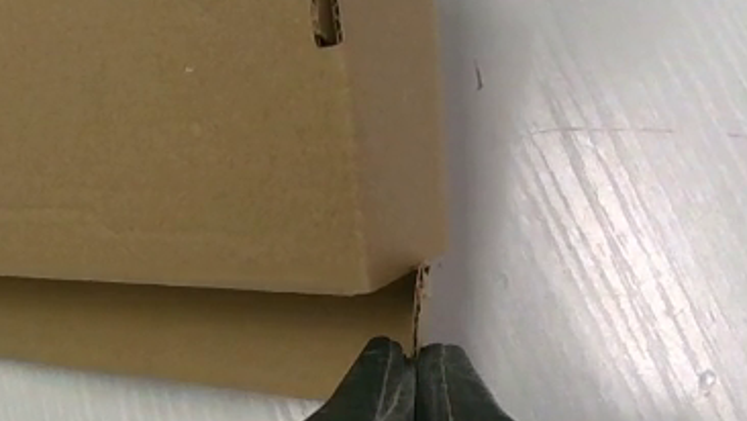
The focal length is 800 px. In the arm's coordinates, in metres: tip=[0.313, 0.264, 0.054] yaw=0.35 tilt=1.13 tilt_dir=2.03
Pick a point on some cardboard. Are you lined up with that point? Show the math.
Cardboard: at (109, 43)
Spot straight below the gripper: (462, 386)
Offset right in the picture: about -0.052 m
Offset up in the picture: about 0.057 m
Picture right, in the arm's axes = (cos(yaw), sin(yaw)) = (cos(0.35), sin(0.35)) = (0.939, 0.343)
Picture up, in the arm's axes = (-sin(yaw), cos(yaw)) = (-0.343, 0.939)
Move = offset right * picture right + offset up * picture up = -0.052 * (0.939, 0.343) + 0.057 * (-0.343, 0.939) = (-0.068, 0.036) m
Target = tip + move = (0.313, 0.264) + (-0.068, 0.036) = (0.245, 0.300) m
Length of the move = sqrt((-0.068)^2 + 0.036^2) = 0.077 m
Lined up (within 0.02 m)? 0.077 >= 0.02, so no
